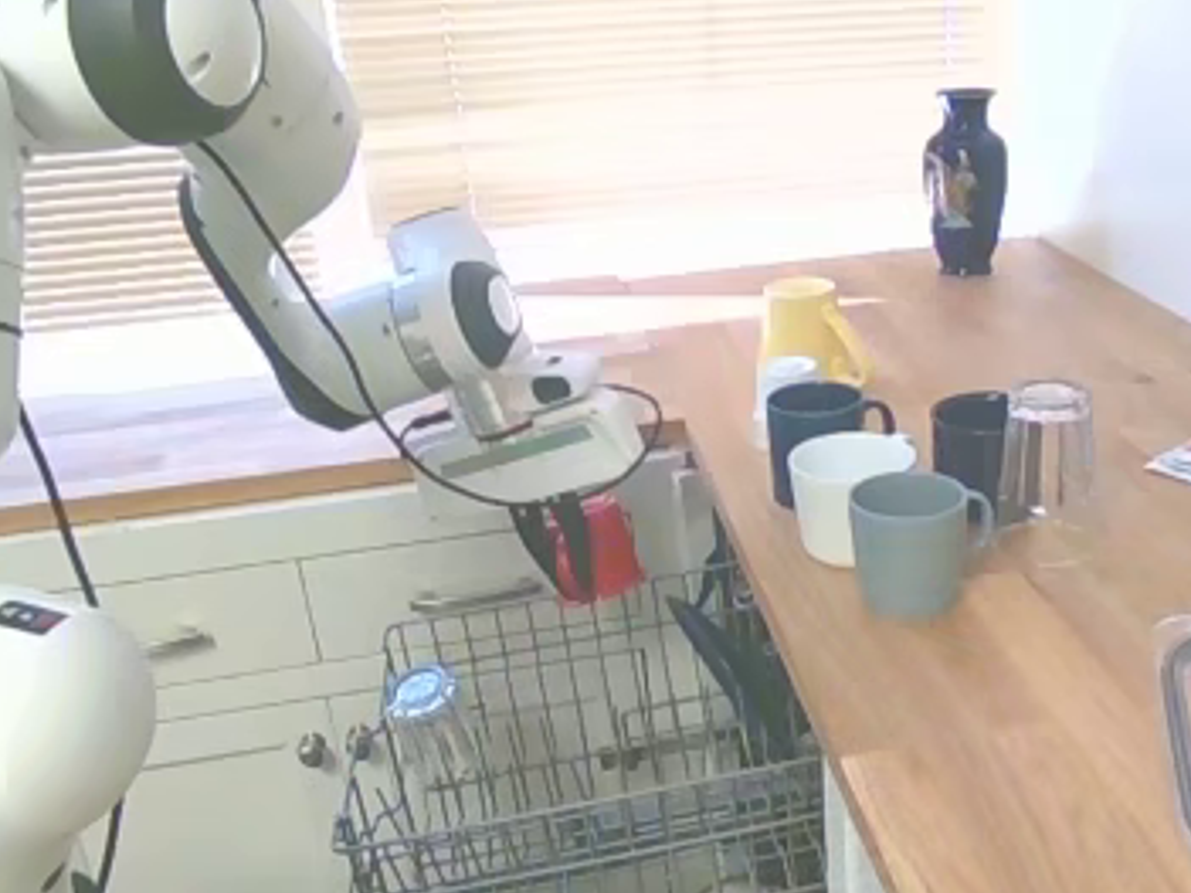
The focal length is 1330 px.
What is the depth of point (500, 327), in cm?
100.7
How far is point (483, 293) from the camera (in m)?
0.995
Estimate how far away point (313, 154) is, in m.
0.791
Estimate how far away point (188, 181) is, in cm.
85.0
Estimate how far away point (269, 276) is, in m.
0.902
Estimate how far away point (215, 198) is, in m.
0.821
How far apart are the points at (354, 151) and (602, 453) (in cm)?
37.1
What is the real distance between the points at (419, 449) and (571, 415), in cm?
14.4
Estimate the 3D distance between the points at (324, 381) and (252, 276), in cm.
11.9
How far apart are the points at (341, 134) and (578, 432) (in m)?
0.375
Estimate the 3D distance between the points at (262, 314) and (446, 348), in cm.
12.9
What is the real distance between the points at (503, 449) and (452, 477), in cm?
5.4
